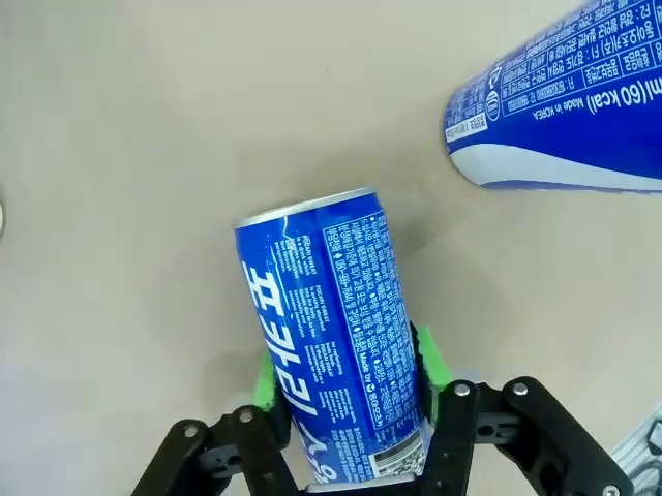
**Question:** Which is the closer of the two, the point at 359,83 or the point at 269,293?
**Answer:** The point at 269,293

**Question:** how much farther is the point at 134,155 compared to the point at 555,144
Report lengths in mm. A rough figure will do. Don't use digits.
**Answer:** Sixty-eight millimetres

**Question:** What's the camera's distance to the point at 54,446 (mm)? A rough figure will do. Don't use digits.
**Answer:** One hundred sixty-eight millimetres

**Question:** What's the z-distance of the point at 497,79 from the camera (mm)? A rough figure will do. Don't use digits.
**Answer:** One hundred millimetres

